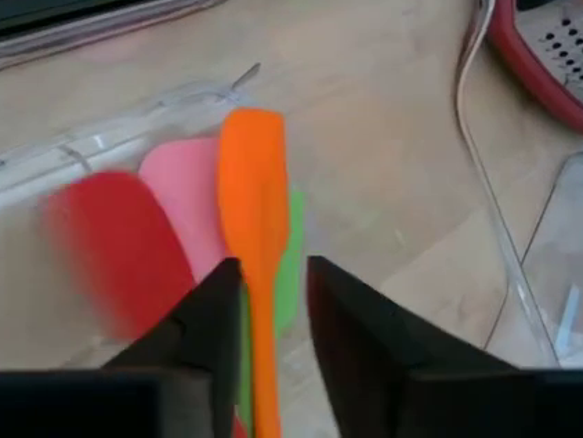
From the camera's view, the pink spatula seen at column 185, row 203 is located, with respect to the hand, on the left.
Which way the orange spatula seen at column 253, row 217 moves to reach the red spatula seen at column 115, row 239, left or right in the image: left.
